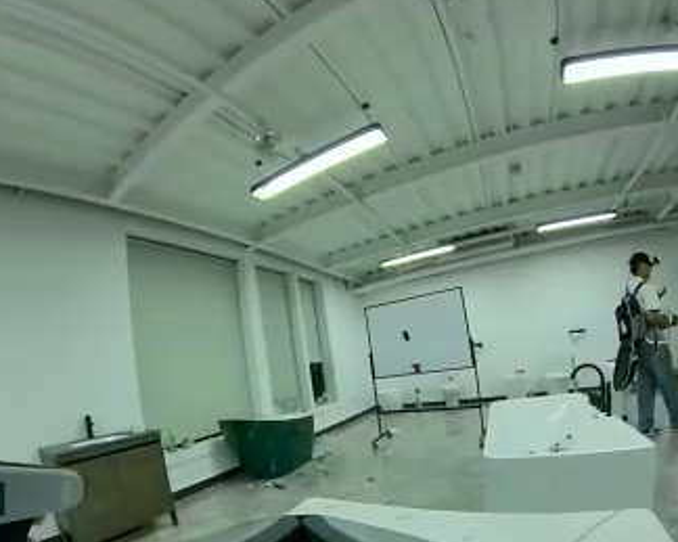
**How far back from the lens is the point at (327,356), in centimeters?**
480.2 cm

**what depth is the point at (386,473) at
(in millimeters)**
2433 mm

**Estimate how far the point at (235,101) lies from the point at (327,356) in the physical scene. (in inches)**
146.1 in

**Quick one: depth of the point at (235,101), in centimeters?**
215.2 cm

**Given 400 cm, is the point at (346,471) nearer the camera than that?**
Yes

